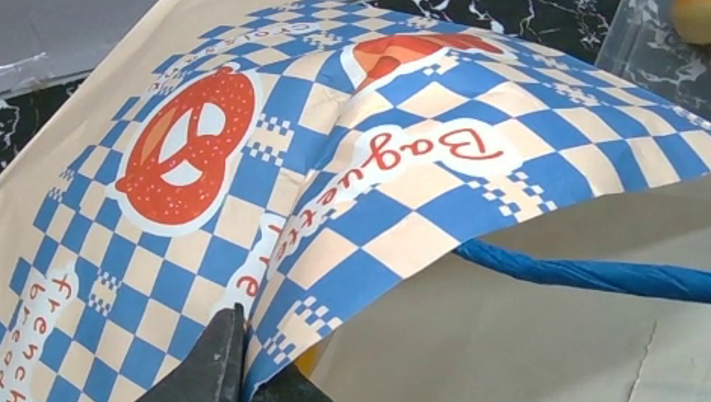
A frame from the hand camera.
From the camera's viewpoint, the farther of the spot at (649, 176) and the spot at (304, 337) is the spot at (649, 176).
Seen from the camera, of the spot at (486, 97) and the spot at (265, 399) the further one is the spot at (486, 97).
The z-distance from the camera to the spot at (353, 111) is 15.5 centimetres.
